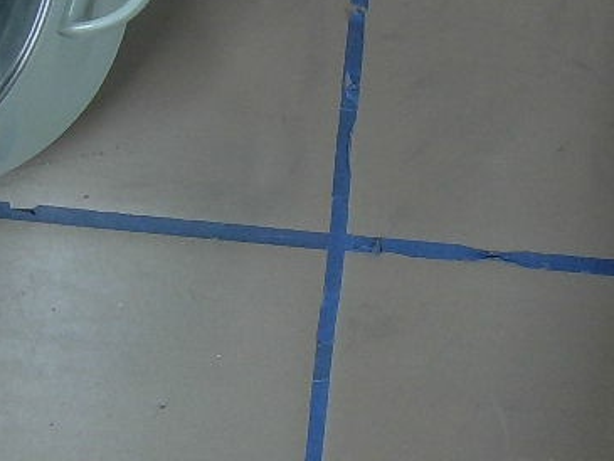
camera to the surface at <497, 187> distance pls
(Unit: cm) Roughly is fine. 45 cm.
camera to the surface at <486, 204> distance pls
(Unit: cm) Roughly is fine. 45 cm.
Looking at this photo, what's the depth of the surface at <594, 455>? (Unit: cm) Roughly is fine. 47 cm.
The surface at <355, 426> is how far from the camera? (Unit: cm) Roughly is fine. 47 cm.
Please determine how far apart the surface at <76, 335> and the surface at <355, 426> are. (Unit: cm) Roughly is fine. 17 cm.
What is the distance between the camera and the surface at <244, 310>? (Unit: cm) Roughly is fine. 46 cm.
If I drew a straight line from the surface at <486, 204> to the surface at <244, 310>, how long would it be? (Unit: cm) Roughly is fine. 15 cm.
